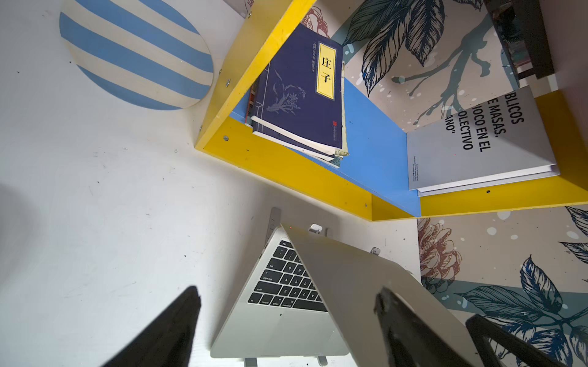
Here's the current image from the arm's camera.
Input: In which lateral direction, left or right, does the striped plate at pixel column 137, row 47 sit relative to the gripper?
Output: Left
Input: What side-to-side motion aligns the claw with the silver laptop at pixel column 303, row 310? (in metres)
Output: Right: 0.021 m
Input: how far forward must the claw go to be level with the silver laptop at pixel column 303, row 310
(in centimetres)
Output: ~15.2 cm
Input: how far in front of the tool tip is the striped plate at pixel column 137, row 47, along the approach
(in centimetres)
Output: ~32.5 cm
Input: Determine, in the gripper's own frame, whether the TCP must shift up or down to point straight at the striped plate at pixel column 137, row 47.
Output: Up
